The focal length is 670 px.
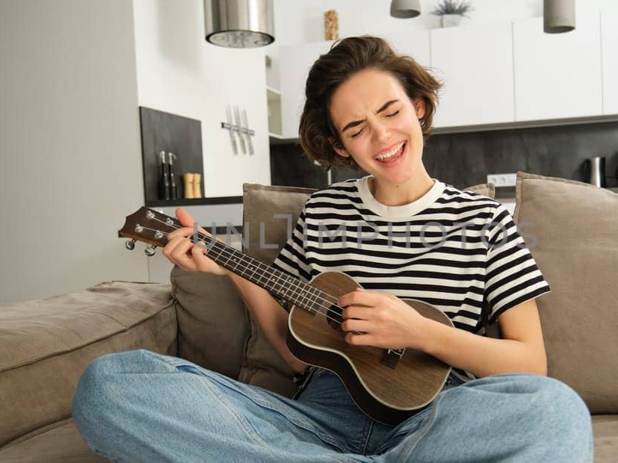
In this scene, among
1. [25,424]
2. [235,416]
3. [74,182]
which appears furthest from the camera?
[74,182]

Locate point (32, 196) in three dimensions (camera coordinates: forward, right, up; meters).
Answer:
(2.99, -1.19, 0.15)

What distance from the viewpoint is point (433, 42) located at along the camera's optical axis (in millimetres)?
4373

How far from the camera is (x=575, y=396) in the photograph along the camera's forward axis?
2.76ft

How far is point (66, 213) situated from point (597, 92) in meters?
3.15

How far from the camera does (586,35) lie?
4.03m

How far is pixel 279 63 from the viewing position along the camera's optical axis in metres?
4.66

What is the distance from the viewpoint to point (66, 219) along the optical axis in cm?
295

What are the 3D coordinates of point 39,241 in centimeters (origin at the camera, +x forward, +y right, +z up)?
(299, -116, -4)

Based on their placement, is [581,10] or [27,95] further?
[581,10]

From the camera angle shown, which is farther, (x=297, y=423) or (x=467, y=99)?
(x=467, y=99)

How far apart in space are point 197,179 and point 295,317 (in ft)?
6.70

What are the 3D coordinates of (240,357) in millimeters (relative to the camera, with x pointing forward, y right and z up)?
(1468, -147, -274)

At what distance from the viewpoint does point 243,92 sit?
397cm

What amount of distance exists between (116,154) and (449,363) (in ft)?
7.01

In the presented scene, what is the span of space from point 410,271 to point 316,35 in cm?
392

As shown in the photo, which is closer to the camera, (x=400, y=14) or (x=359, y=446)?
(x=359, y=446)

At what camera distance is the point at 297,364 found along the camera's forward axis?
1.31m

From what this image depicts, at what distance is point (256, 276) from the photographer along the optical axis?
3.98 ft

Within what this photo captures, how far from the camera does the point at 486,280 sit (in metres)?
1.17

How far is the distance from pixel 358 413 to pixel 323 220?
396 millimetres

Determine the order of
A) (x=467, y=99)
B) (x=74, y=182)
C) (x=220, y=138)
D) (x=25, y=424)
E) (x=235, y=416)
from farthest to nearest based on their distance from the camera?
(x=467, y=99) > (x=220, y=138) > (x=74, y=182) > (x=25, y=424) > (x=235, y=416)

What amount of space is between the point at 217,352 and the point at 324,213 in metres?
0.41
